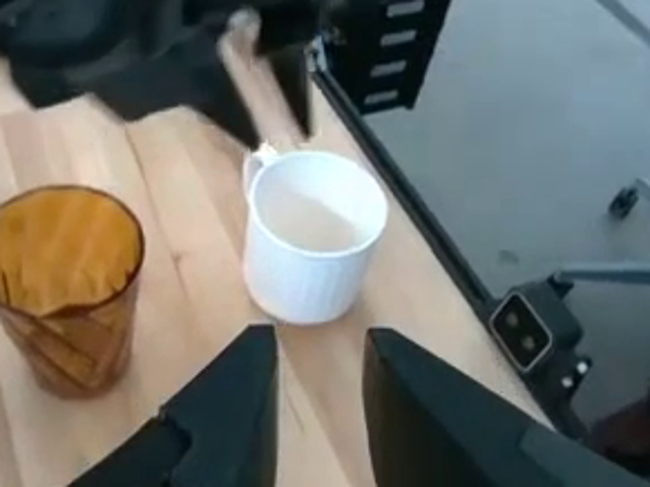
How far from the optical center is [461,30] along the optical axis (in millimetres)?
2192

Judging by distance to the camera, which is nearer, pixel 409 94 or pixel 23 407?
pixel 23 407

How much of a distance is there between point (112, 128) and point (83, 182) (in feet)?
0.21

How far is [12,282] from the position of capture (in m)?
0.40

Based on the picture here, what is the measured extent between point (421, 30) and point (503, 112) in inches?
48.34

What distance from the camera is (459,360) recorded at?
1.655 feet

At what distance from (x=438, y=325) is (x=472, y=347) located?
0.03 metres

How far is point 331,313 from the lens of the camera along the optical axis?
0.49 metres

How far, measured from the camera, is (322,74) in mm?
673

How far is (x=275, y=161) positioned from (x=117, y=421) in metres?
0.19

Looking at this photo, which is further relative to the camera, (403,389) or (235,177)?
(235,177)

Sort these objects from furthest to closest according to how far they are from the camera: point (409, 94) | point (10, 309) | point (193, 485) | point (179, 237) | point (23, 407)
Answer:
1. point (409, 94)
2. point (179, 237)
3. point (23, 407)
4. point (10, 309)
5. point (193, 485)

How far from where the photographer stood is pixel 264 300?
484 millimetres

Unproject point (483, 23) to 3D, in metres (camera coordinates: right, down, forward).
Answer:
(0.474, -0.667, 2.228)

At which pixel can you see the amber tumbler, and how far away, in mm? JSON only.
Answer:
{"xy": [61, 282], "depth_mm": 446}

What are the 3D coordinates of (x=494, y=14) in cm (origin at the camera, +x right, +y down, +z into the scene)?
(51.7, -70.7, 227.2)

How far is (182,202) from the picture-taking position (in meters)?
0.55

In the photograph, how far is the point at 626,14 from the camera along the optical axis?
2.39m
